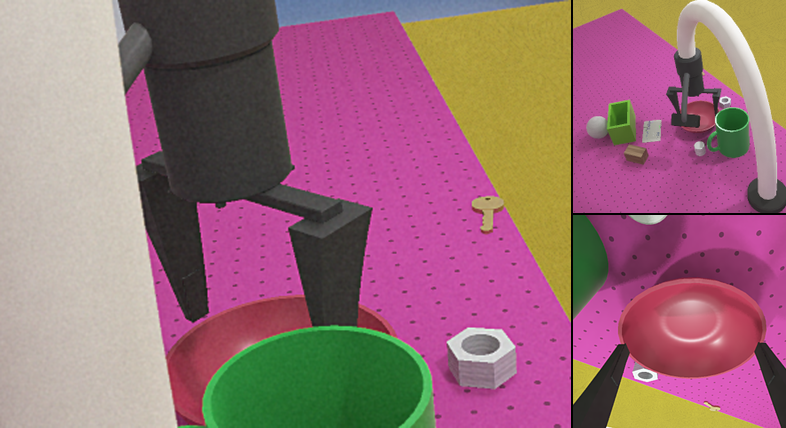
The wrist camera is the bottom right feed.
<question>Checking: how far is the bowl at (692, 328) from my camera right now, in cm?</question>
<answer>~16.3 cm</answer>
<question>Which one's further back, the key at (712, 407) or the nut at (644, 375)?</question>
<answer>the key</answer>
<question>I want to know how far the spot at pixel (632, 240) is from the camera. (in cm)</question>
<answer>~11.2 cm</answer>
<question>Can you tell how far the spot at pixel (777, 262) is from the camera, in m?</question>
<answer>~0.116 m</answer>
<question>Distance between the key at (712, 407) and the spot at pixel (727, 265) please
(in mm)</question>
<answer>~309 mm</answer>
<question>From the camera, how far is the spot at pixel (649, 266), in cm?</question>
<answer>~12.4 cm</answer>
